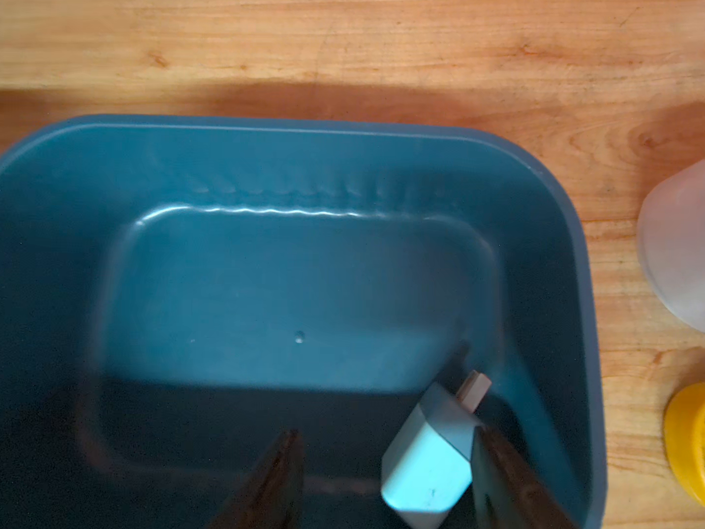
Measured from the camera, the tilted blue plug located at (429, 476) is 128 millimeters away.
Seen from the camera, the spot at pixel (498, 259) lies at a depth of 176 millimeters.
The spot at pixel (105, 90) appears at a camera distance of 230 millimeters.
Measured from the camera, the spot at pixel (43, 167) is 157 millimeters away.
The scene depth at the dark blue box located at (283, 162) is 158 millimeters.
The scene depth at the spot at pixel (265, 350) is 184 millimeters.
Relative to the camera, the spot at pixel (159, 312) sits at a depth of 193 millimeters.
In camera coordinates, the spot at pixel (244, 334) has a depth of 187 millimeters.
